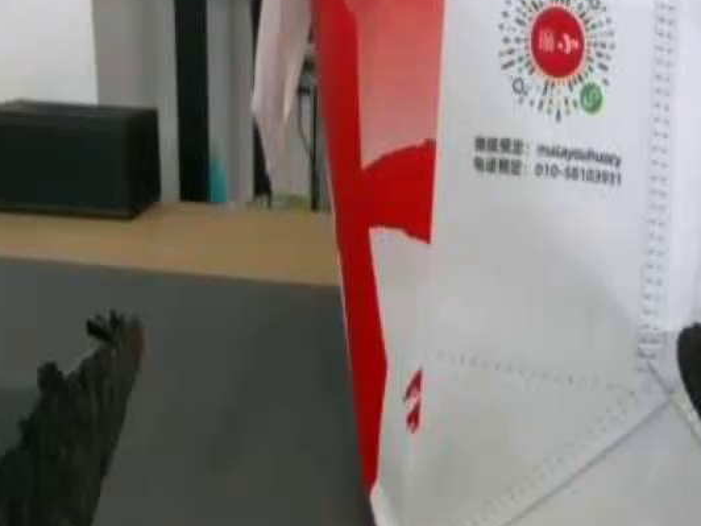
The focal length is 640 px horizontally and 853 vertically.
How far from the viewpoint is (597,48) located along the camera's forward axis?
0.826 feet

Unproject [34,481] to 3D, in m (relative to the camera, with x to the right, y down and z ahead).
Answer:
(-0.043, 0.022, 0.085)

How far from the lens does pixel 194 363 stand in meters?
0.508

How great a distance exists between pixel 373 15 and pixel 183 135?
0.811 m

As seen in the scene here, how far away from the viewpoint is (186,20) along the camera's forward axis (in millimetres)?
992

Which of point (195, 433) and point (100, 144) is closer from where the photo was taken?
point (195, 433)

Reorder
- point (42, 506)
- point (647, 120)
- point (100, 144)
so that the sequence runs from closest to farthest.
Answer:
point (42, 506) < point (647, 120) < point (100, 144)

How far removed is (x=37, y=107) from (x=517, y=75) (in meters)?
0.778

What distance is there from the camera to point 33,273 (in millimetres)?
646

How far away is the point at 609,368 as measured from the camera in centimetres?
26.3

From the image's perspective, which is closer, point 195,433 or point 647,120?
point 647,120

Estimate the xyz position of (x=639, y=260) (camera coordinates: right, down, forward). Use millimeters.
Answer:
(115, 0, 257)

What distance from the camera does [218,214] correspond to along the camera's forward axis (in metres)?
0.866

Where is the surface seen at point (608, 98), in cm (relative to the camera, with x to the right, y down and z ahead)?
(9.9, -4.7, 25.2)

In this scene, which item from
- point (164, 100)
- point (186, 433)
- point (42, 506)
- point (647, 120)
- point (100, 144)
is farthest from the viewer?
point (164, 100)

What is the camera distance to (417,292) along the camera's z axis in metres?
0.274

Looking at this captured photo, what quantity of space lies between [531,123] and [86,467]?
0.666 ft

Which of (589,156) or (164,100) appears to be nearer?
(589,156)

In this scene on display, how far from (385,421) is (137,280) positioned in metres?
0.424

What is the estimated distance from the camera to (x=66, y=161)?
797 millimetres

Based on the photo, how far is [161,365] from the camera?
50.6 centimetres

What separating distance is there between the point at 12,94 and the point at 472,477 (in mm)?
867

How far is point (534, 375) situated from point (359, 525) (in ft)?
0.426
